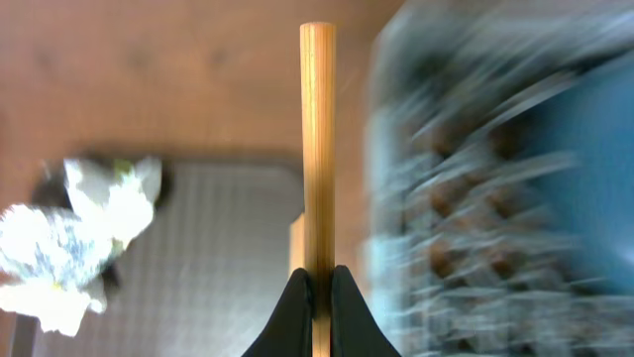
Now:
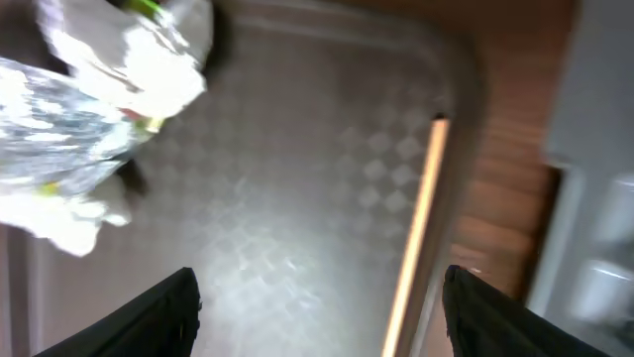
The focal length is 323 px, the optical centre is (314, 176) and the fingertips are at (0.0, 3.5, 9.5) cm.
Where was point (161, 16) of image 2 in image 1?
[132, 172]
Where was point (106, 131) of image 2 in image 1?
[93, 245]
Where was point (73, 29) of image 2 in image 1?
[82, 188]
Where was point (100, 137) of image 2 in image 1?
[91, 251]
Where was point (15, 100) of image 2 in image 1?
[42, 236]
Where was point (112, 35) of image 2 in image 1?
[102, 189]
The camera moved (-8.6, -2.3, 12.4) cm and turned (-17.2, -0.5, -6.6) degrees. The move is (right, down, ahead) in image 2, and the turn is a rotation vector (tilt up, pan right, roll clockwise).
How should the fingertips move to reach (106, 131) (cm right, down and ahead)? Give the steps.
In image 1: (93, 245)
Lens distortion: small
Corrected for the turn = (93, 245) rotated by (17.2, 0.5, 6.6) degrees = (98, 122)
Shift in y = 122 - 131 = -9 px, too small to triangulate
Estimated depth ≈ 18.8 cm
Right of the camera = (x - centre x) * depth / focal length = (106 - 314) * 18.8 / 323 = -12.1 cm
Down from the camera = (y - centre y) * depth / focal length = (131 - 176) * 18.8 / 323 = -2.6 cm
From the fingertips = (right, down, depth) - fingertips = (-12.1, -2.6, 18.8) - (0.0, 3.5, 9.5) = (-12.1, -6.1, 9.3) cm
If I closed now, would that point be between the fingertips? no
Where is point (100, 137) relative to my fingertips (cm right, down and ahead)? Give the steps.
In image 1: (91, 251)
Lens distortion: small, but there's too little parallax to triangulate reliably
Estimated depth ≈ 18.8 cm
Right of the camera = (x - centre x) * depth / focal length = (100 - 314) * 18.8 / 323 = -12.5 cm
Down from the camera = (y - centre y) * depth / focal length = (137 - 176) * 18.8 / 323 = -2.3 cm
From the fingertips = (right, down, depth) - fingertips = (-12.5, -2.3, 18.8) - (0.0, 3.5, 9.5) = (-12.5, -5.8, 9.3) cm
If I closed now, would that point be between the fingertips? no
